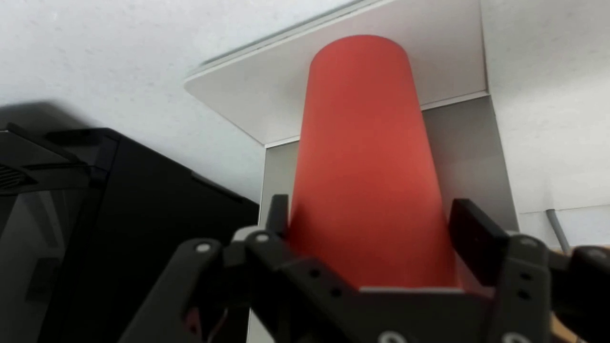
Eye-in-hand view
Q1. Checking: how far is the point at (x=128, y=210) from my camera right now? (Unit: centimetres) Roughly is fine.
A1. About 33 centimetres.

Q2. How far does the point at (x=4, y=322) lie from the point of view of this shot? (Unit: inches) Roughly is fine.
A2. Roughly 11 inches from the viewpoint.

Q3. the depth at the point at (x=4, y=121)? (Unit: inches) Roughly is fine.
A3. 13 inches, roughly.

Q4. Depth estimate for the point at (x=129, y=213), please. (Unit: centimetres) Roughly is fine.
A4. Around 33 centimetres.

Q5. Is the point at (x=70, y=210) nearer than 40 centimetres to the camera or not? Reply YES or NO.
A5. YES.

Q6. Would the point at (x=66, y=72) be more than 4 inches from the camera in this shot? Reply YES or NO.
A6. YES.

